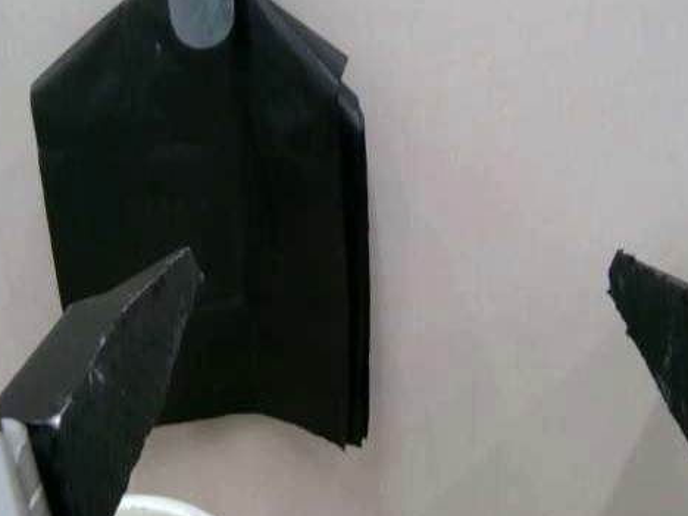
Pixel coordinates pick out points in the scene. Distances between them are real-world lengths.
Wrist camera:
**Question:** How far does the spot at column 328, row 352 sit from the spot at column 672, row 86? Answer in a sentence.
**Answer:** From the spot at column 672, row 86 to the spot at column 328, row 352 it is 37.7 centimeters.

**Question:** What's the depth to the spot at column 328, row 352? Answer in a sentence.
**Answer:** The distance between the camera and the spot at column 328, row 352 comes out to 48.5 centimeters.

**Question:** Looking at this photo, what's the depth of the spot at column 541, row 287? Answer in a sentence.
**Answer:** The spot at column 541, row 287 is at a depth of 48.6 centimeters.

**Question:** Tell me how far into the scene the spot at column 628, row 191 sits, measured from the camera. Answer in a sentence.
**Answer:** From the viewpoint of this photo, the spot at column 628, row 191 is 45.9 centimeters away.

